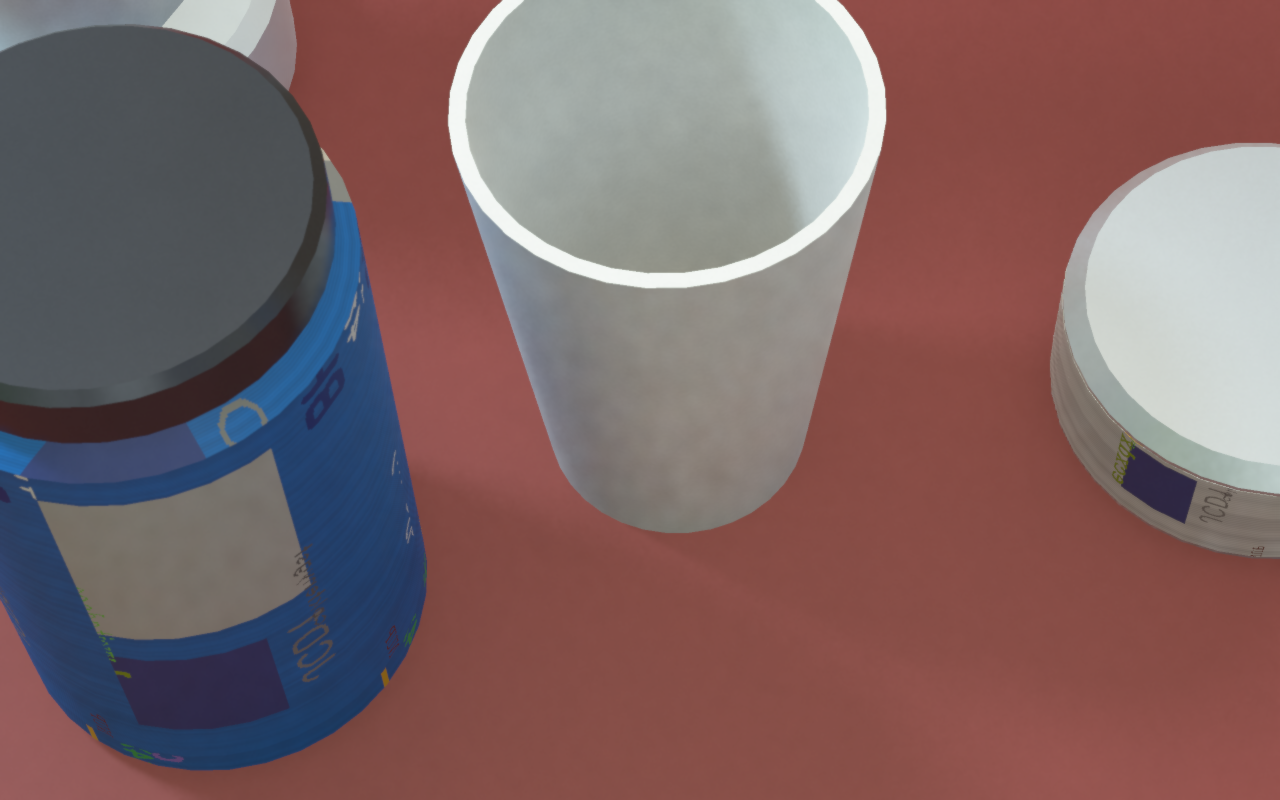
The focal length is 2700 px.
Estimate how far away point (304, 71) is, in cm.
62.5
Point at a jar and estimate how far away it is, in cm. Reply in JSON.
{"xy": [192, 406], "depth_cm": 42.5}
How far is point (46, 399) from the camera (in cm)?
41.7
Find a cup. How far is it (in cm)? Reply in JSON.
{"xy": [670, 190], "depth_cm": 55.1}
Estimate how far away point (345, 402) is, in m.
0.456
